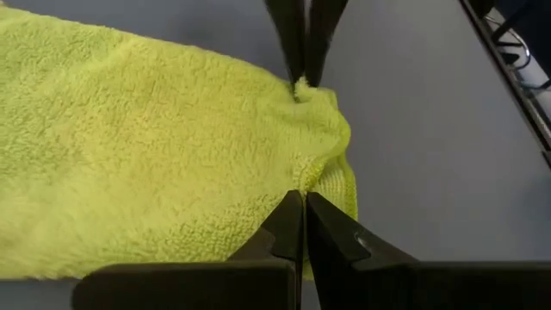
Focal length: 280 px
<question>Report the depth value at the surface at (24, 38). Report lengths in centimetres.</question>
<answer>15.0</answer>
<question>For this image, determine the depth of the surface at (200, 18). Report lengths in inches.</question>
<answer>8.6</answer>
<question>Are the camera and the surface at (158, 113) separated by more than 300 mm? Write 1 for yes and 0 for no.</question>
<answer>0</answer>
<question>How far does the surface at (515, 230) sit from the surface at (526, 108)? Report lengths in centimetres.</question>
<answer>13.0</answer>
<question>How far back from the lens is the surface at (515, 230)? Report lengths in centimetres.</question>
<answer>17.6</answer>
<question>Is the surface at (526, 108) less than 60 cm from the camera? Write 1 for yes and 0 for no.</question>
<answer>1</answer>
